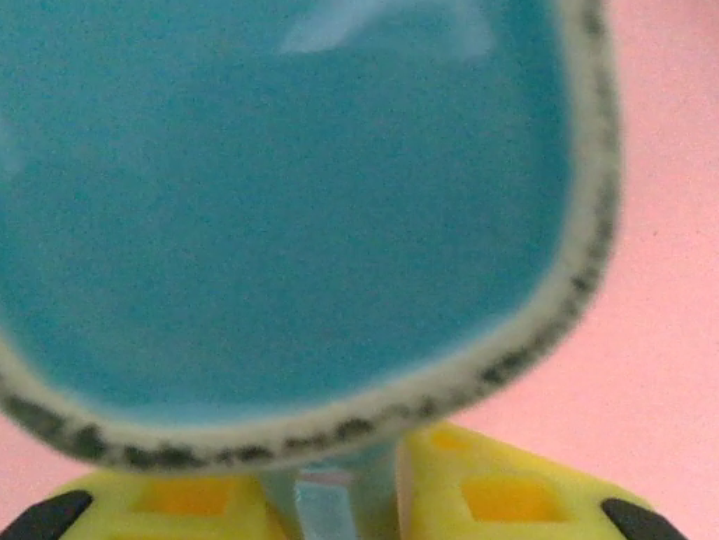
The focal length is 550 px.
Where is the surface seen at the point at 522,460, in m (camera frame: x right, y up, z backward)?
(0.022, -0.026, -0.074)

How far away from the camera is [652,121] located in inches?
5.91

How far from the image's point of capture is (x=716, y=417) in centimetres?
16.1

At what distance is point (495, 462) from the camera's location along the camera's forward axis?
7.3 centimetres

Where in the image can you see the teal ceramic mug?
[246, 174]

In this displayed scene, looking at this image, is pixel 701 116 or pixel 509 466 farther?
pixel 701 116

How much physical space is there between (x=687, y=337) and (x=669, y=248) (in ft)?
0.087

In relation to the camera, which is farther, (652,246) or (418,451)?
(652,246)

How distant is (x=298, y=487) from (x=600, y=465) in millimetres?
124

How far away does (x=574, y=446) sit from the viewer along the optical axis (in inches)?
6.10

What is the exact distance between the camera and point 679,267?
0.155m

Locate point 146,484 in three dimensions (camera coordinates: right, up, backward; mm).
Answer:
(-27, -27, -68)

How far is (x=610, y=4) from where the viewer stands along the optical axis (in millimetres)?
145

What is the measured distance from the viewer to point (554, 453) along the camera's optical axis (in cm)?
15.4

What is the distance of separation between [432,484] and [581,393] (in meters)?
0.101

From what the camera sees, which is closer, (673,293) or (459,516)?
(459,516)

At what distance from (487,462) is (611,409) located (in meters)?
0.100

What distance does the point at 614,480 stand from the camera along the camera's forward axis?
0.517 ft
